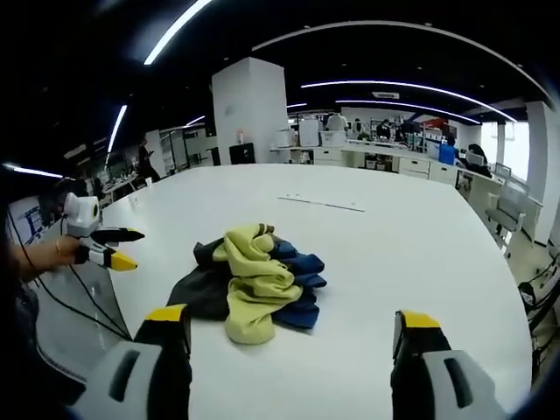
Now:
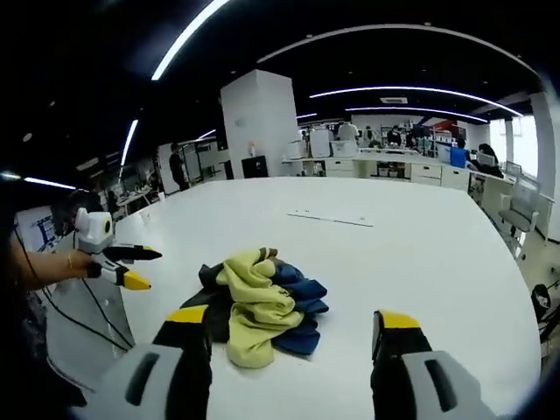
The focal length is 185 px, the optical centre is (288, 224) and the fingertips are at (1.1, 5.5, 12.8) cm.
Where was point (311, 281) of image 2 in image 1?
[309, 255]
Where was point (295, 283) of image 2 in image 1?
[293, 257]
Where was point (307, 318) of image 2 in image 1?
[306, 292]
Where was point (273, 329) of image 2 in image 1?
[273, 303]
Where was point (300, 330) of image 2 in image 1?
[300, 304]
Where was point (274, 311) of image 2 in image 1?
[274, 285]
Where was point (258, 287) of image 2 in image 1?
[258, 260]
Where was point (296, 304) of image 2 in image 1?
[295, 277]
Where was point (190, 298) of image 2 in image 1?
[183, 278]
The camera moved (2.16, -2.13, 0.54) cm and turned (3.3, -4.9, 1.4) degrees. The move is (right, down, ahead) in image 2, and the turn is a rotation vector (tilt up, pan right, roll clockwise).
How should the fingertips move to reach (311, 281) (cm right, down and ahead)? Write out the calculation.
Same point in image 1: (309, 255)
Lens distortion: small
With the camera's turn undone = (309, 255) rotated by (-3.3, 4.9, -1.4) degrees = (326, 266)
Shift in x = 326 - 311 = 15 px
Pixels from centre = 326 - 288 = 38 px
Depth = (focal length * move right - pixels from centre * move ahead) / shift = (185 * 2.16 - 38 * 0.54) / 15 = (399.6 - 20.52) / 15 = 379.08 / 15 = 25.3 cm
Right of the camera: about 3.2 cm
Down from the camera: about 8.0 cm
Offset = (right, down, depth) - fingertips = (3.2, 8.0, 25.3) - (1.1, 5.5, 12.8) = (2.1, 2.5, 12.5) cm
Is that point where the fingertips would close? no
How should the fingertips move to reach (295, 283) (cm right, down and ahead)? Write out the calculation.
Same point in image 1: (293, 257)
Lens distortion: small
With the camera's turn undone = (293, 257) rotated by (-3.3, 4.9, -1.4) degrees = (310, 268)
Shift in x = 310 - 295 = 15 px
Pixels from centre = 310 - 288 = 22 px
Depth = (focal length * move right - pixels from centre * move ahead) / shift = (185 * 2.16 - 22 * 0.54) / 15 = (399.6 - 11.88) / 15 = 387.72 / 15 = 25.8 cm
Right of the camera: about 0.9 cm
Down from the camera: about 8.4 cm
Offset = (right, down, depth) - fingertips = (0.9, 8.4, 25.8) - (1.1, 5.5, 12.8) = (-0.2, 2.9, 13.0) cm
Is that point where the fingertips would close? no
